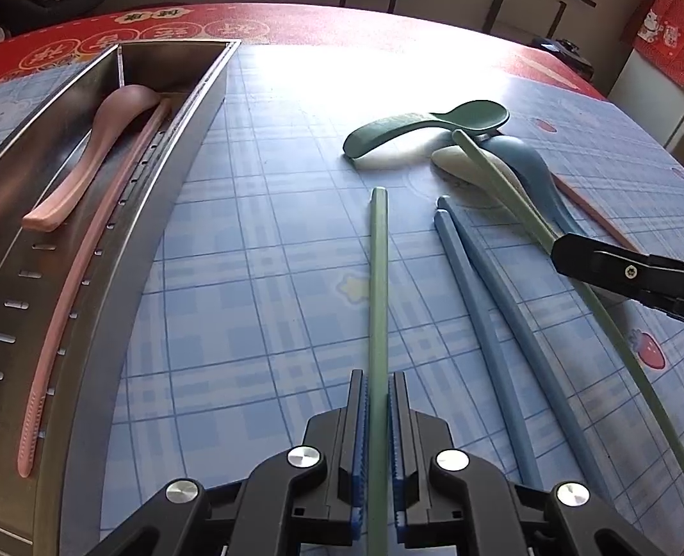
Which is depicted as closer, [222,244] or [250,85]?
[222,244]

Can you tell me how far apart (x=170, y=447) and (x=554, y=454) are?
136mm

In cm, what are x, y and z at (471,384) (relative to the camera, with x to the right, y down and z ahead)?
(4.8, 4.0, 13.9)

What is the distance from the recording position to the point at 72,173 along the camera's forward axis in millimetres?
164

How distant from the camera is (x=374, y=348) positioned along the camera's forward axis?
14.1 centimetres

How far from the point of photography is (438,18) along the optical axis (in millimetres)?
1179

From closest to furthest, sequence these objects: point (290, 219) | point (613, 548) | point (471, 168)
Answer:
point (613, 548) → point (290, 219) → point (471, 168)

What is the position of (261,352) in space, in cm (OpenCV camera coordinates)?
(-2.8, 2.6, 13.4)

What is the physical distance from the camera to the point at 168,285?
0.144m

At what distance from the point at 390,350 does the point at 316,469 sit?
0.072 metres

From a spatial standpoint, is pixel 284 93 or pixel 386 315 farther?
pixel 284 93

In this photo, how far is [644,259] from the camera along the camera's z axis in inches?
4.62

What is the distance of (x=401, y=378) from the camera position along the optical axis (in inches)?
4.61

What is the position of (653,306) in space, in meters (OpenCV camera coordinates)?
(0.110, 0.010, 0.108)

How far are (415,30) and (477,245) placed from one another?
43.5 cm

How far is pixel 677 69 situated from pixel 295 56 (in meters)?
1.751

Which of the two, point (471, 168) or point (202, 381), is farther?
point (471, 168)

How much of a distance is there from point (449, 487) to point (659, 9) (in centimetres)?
207.8

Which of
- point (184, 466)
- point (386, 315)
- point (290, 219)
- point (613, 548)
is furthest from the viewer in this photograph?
point (290, 219)

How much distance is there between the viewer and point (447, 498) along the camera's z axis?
71 mm

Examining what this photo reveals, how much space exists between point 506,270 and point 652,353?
10.1cm

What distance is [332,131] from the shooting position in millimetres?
234

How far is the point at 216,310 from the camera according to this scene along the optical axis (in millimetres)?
141
